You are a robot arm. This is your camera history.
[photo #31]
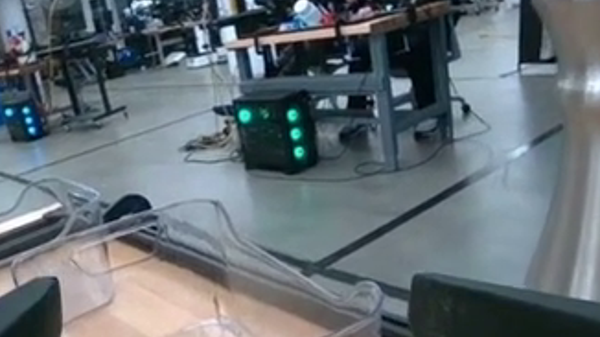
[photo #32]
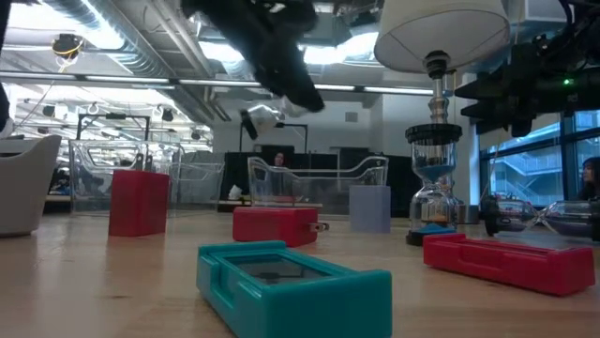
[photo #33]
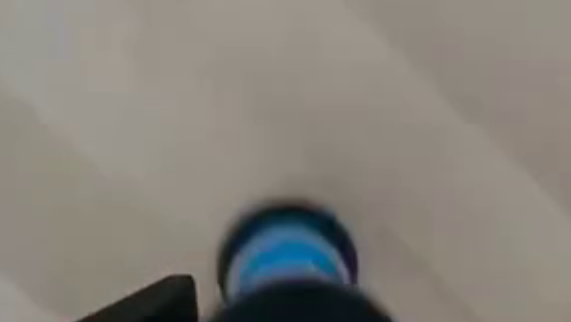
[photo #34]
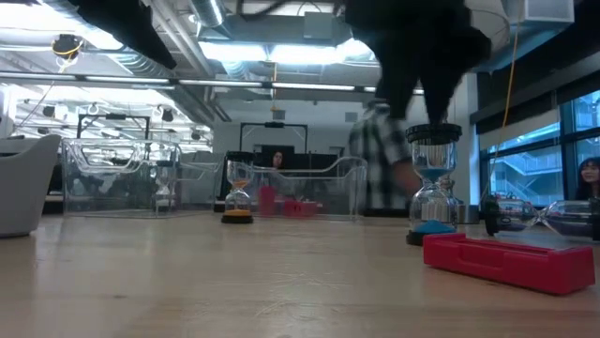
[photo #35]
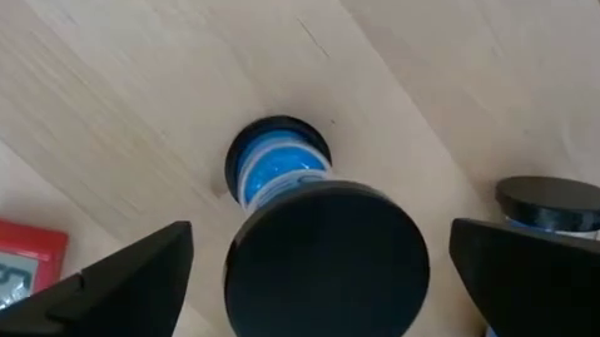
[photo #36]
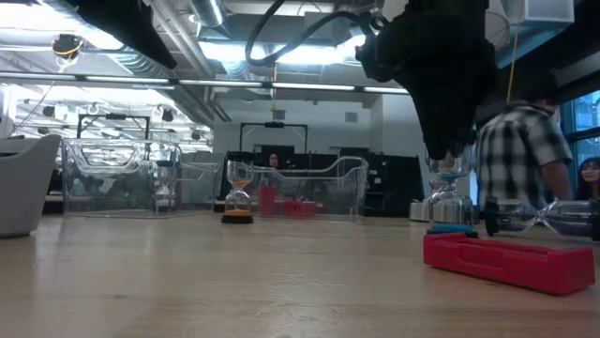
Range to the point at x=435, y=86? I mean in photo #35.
0.19 metres
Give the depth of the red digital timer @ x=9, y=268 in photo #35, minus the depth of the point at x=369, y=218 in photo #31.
-2.73 metres
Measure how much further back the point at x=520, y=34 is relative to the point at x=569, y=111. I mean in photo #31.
5.45 metres
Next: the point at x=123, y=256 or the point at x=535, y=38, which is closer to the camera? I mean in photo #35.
the point at x=123, y=256
